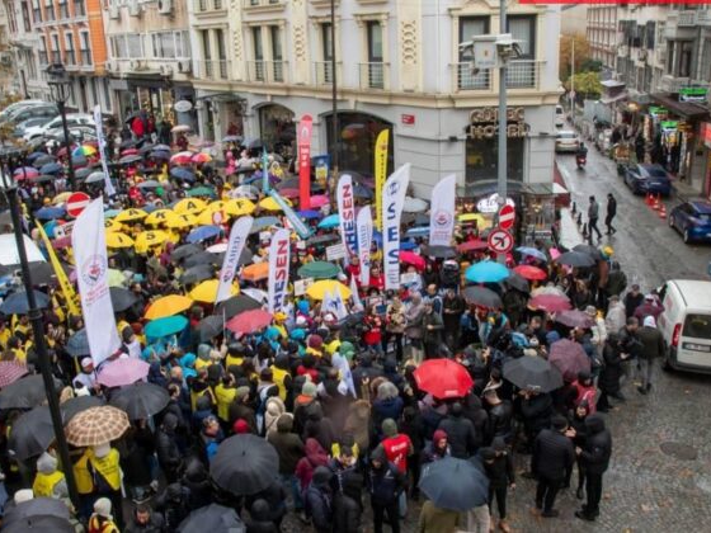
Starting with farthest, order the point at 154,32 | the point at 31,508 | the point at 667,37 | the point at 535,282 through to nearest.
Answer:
the point at 154,32
the point at 667,37
the point at 535,282
the point at 31,508

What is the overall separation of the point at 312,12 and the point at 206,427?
23769 millimetres

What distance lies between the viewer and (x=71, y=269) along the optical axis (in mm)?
17005

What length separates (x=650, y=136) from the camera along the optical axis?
4564 cm

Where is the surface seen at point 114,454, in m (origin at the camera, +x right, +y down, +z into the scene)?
(-3.03, 2.37, 9.48)

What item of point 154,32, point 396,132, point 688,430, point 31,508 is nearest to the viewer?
point 31,508

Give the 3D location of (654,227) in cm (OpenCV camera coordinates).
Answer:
(1101, -143, 2831)

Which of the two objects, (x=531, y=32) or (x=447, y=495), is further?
(x=531, y=32)

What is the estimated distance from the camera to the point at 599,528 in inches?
415

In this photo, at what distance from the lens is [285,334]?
13705 millimetres

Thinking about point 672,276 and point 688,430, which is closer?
point 688,430

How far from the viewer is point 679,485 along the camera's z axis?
453 inches

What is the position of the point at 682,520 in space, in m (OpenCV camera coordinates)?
(4.53, 3.53, 10.66)

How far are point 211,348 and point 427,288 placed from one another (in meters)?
5.44

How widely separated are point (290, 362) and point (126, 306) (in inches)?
162

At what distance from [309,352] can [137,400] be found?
2988mm

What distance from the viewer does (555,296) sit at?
15.0 meters

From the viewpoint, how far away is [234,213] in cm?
2045

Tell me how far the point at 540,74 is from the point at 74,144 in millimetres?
23680

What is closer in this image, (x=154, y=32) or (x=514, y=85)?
(x=514, y=85)

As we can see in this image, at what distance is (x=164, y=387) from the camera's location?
36.7ft

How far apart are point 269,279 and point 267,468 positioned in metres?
5.94

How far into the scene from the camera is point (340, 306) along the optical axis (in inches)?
573
